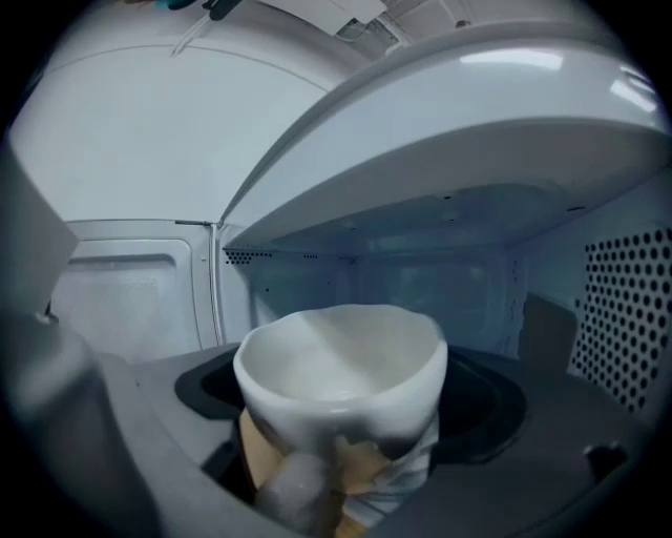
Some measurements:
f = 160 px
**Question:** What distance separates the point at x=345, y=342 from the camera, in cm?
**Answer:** Approx. 10.6 centimeters

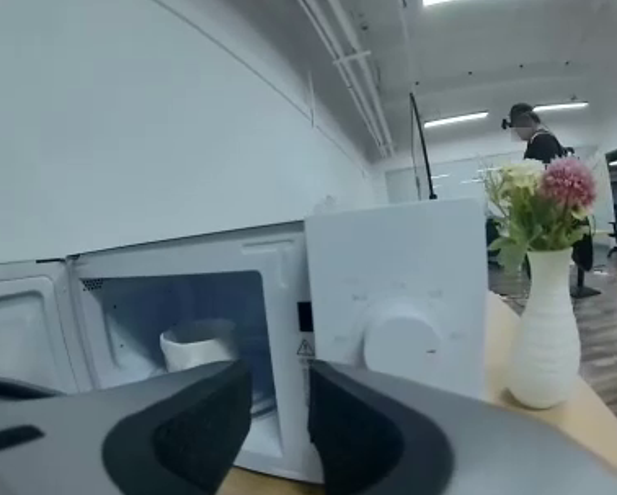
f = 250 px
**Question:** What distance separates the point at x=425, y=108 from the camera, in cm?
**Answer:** Approx. 432.2 centimeters

